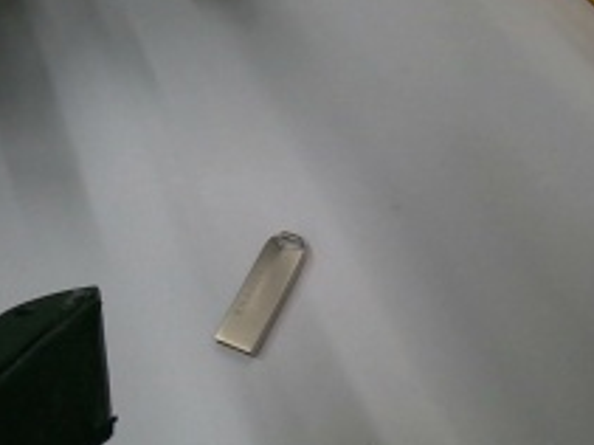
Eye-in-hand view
the stick camera distance (centimeters):
17.9
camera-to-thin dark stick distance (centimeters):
Not found.
